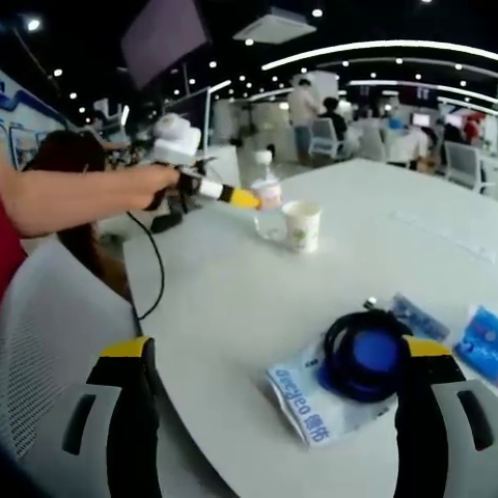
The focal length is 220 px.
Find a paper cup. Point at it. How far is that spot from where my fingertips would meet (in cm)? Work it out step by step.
Where the fingertips would meet: pixel (291, 335), depth ≈ 12.8 cm
Paper cup: pixel (302, 217), depth ≈ 36.9 cm
Forward = object depth - fingertip depth = 36.9 - 12.8 = 24.1 cm
Right of the fingertips ≈ 3.9 cm
Down from the fingertips ≈ -10.2 cm
Distance = √(forward² + right² + down²) = √(24.1² + 3.9² + (-10.2)²) = 26.5 cm
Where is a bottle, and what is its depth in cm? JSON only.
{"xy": [267, 189], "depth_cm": 41.0}
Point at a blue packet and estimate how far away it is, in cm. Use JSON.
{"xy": [421, 324], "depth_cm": 21.8}
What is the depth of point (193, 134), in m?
0.285
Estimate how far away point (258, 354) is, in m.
0.242
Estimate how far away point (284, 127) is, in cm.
426.4
